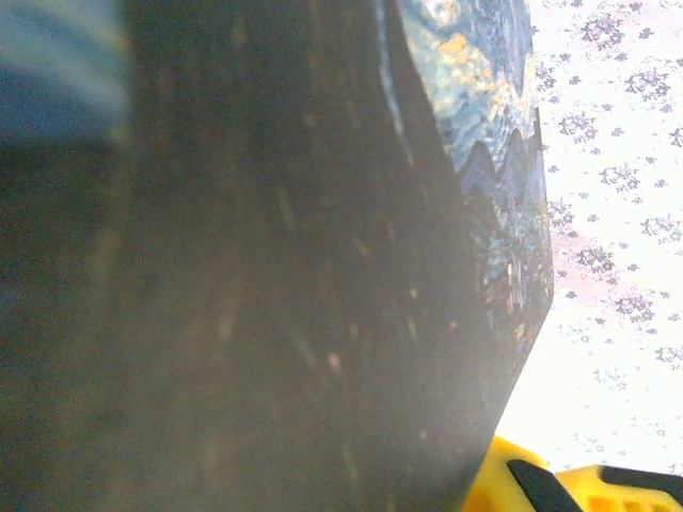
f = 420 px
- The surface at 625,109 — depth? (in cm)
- 53.4 cm.
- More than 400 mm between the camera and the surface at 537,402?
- Yep
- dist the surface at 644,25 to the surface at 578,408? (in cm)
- Approximately 54.0 cm.
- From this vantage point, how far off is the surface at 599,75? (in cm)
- It's 53.7 cm away.
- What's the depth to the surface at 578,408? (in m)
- Its depth is about 0.650 m.
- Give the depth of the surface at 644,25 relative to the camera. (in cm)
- Estimated at 50.7 cm.
